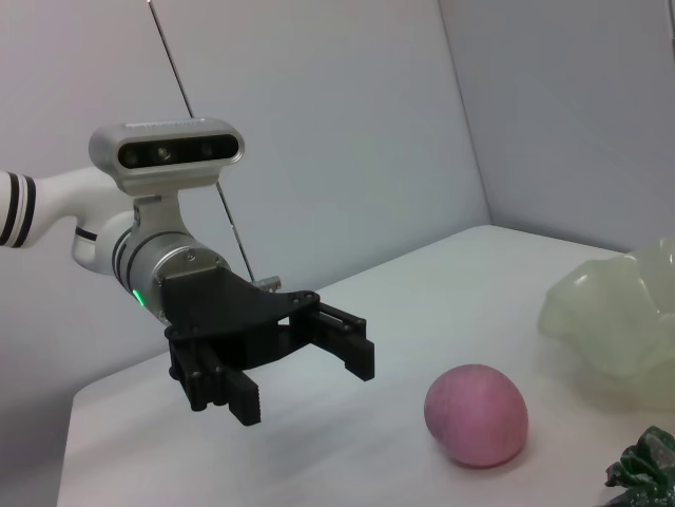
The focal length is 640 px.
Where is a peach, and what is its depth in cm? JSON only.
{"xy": [477, 415], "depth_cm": 40.1}
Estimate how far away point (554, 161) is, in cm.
75.4
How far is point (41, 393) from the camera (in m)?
0.78
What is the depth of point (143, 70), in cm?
76.1
